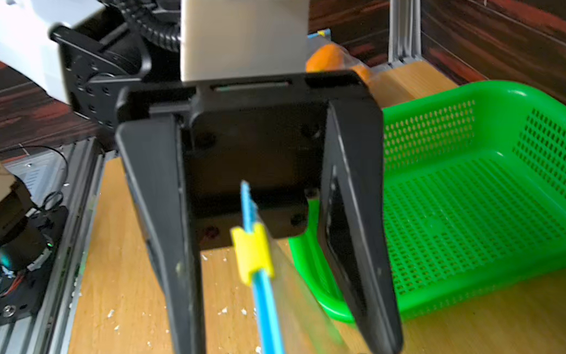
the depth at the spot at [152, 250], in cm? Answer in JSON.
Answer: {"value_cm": 12.0}
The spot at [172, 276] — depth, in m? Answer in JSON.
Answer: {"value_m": 0.110}
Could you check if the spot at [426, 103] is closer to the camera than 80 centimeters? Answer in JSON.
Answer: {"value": true}
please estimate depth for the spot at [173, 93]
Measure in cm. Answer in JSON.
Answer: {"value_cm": 14.9}
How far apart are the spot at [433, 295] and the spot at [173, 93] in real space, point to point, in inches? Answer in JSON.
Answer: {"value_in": 10.9}
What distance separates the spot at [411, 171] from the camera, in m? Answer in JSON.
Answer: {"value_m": 0.557}
